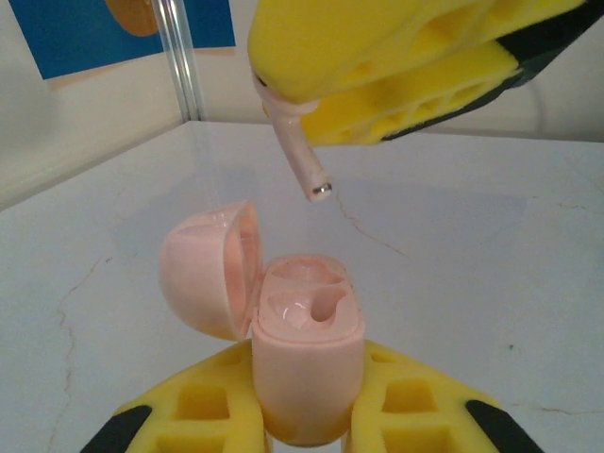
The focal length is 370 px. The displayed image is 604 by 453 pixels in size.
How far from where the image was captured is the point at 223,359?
0.08 m

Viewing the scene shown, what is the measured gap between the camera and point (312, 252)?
339mm

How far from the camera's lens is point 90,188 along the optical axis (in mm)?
494

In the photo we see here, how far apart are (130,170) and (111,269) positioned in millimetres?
251

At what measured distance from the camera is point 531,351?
8.89 inches

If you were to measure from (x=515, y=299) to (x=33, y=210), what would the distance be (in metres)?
0.52

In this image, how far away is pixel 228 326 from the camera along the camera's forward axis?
66 mm

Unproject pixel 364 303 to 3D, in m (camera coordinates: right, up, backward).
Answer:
(0.046, -0.057, -0.274)

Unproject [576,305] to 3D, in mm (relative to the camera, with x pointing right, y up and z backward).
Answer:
(189, -55, -254)

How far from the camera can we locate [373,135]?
98mm

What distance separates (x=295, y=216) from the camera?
0.39 metres

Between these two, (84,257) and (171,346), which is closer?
(171,346)

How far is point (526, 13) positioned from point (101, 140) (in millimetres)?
664

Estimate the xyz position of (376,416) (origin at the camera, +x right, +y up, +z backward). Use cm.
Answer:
(1.2, -3.0, -5.8)

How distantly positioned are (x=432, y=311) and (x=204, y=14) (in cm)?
67.2

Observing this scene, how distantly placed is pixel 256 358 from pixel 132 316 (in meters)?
0.25

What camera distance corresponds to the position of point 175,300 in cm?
6.5

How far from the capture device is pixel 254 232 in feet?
0.29

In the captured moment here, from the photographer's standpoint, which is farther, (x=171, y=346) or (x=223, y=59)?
(x=223, y=59)

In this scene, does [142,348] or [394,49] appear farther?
[142,348]

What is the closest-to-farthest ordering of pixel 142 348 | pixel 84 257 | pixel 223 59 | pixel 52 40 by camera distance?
pixel 142 348 → pixel 84 257 → pixel 52 40 → pixel 223 59

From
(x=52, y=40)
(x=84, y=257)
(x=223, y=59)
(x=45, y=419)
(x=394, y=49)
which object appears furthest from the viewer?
(x=223, y=59)

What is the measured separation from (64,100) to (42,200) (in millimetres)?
169
